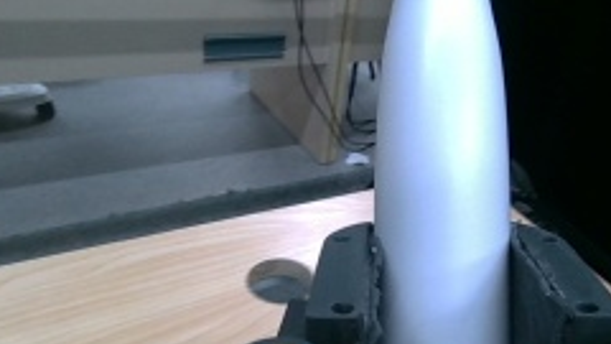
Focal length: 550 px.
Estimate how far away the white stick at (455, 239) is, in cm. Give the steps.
True size ~ 2.2 cm
Edge pixels: (380, 239), (507, 239)
Size in pixels = 507 - 380 = 127 px
Distance from the camera = focal length * true size / size in pixels = 550 * 2.2 / 127 = 9.5 cm
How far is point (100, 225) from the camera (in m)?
1.239
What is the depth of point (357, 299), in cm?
7.8
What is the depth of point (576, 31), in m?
0.958
